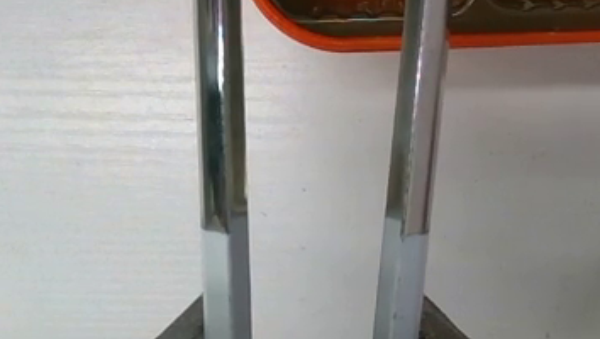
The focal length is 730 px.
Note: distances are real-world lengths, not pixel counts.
Straight-line distance, the spot at pixel [90, 41] to the spot at pixel [294, 90]: 5.9 centimetres.
The image puts the spot at pixel [294, 90] at a depth of 20.9 centimetres.
The direct distance between the spot at pixel [417, 199] and the spot at pixel [536, 180] works out to 12.5 centimetres.
Along the camera's viewing axis, the spot at pixel [348, 288] is 22.5 centimetres out.
Seen from the camera, the spot at pixel [417, 199] lies at a depth of 9.5 centimetres.
The estimated depth of the spot at pixel [536, 180] from the camera is 20.8 centimetres.
The camera is separated from the spot at pixel [90, 41] by 21.2 centimetres.
A string stretched from the spot at pixel [348, 288] to the spot at pixel [33, 222] would measure 10.1 centimetres.
